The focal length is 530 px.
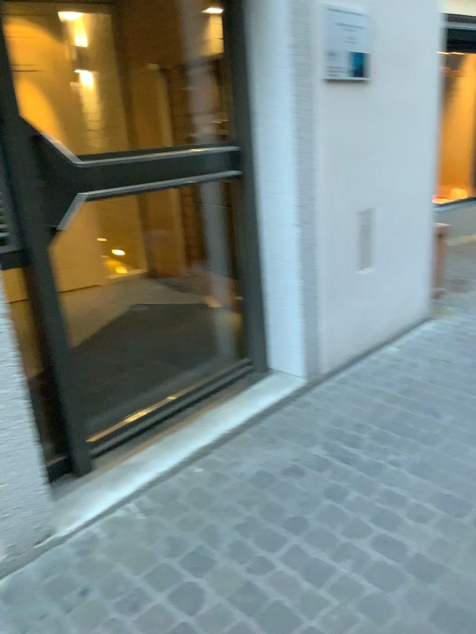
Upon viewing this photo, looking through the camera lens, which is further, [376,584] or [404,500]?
[404,500]

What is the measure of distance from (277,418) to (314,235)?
867 mm

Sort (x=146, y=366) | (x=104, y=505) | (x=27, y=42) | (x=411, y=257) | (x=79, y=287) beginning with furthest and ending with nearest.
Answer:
1. (x=79, y=287)
2. (x=27, y=42)
3. (x=411, y=257)
4. (x=146, y=366)
5. (x=104, y=505)

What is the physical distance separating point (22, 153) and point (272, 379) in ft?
5.05

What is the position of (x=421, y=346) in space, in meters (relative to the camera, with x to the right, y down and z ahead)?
(1.08, 0.22, 3.10)

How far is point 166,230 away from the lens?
4.36 m

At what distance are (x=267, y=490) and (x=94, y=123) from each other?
12.3 feet

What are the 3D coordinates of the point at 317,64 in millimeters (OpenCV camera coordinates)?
(346, -1058, 2275)

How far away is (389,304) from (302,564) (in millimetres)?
1914

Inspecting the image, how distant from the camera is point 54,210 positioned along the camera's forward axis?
177 centimetres

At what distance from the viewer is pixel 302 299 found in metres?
2.49

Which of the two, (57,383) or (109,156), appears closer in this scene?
(57,383)

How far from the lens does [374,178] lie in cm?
281

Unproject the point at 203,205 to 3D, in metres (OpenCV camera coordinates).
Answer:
(-0.24, -0.76, 3.83)

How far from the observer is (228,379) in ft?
8.50

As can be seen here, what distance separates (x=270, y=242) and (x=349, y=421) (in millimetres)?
888

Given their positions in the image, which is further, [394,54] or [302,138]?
[394,54]

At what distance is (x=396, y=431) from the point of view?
2.25 meters

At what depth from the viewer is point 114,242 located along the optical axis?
4.70 meters

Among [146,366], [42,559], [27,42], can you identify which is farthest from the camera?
[27,42]

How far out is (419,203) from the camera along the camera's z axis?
322cm

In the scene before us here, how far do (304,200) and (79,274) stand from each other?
287cm

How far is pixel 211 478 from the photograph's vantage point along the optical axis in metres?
1.99
